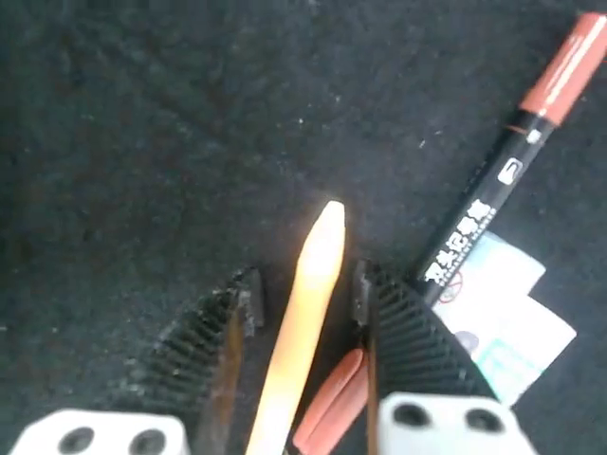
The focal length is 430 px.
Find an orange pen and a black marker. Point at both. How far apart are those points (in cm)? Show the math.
Orange pen: pixel (308, 295), depth ≈ 12.9 cm
Black marker: pixel (493, 199), depth ≈ 12.3 cm
Difference in the image plane ≈ 6.0 cm
Depth difference = 12.9 - 12.3 = 0.6 cm
Distance = sqrt(difference in the image plane^2 + depth difference^2) = sqrt(6.0^2 + 0.6^2) = 6.0 cm
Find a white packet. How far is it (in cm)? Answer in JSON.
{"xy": [503, 318], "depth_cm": 13.3}
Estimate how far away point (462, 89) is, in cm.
12.1
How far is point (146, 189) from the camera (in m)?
0.123
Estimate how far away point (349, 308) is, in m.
0.141
